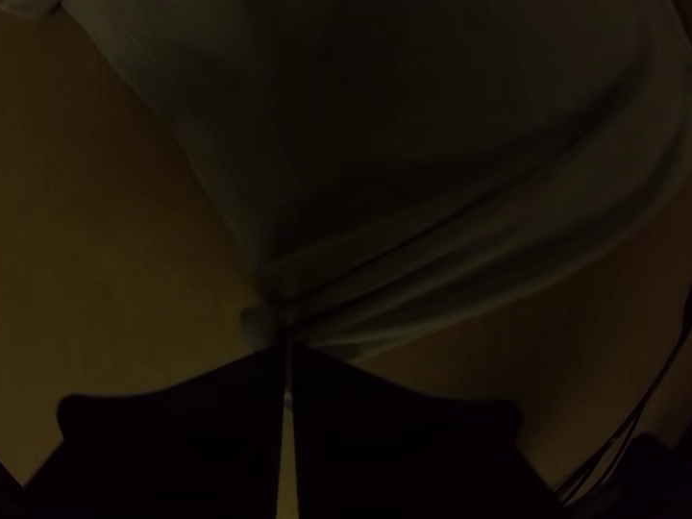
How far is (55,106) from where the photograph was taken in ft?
0.31

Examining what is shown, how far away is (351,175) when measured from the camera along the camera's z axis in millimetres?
115

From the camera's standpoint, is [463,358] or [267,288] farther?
[463,358]

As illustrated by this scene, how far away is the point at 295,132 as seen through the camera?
110mm

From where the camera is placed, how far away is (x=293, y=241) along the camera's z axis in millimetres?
116

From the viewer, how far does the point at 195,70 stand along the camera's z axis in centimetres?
9.8

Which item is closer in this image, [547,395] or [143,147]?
[143,147]

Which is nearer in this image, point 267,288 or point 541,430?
point 267,288

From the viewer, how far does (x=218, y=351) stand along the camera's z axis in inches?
4.91

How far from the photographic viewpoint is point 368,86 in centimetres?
11.0

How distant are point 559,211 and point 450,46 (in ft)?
0.28

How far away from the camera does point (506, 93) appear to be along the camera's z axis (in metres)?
0.12

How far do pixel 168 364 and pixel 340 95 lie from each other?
5.05 inches

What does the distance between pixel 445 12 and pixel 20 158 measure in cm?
20.3

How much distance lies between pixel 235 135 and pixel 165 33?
0.06m

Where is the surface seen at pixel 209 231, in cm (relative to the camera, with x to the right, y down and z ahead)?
(-5.1, -1.1, 11.7)

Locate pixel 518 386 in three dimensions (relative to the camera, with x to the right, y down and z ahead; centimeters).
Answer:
(9.6, 6.7, 15.4)

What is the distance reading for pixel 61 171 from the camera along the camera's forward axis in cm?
10.1

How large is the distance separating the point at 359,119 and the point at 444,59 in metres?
0.05

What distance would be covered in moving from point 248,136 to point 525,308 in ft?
0.47

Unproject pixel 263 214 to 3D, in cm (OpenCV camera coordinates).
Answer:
(-2.9, -1.6, 11.4)
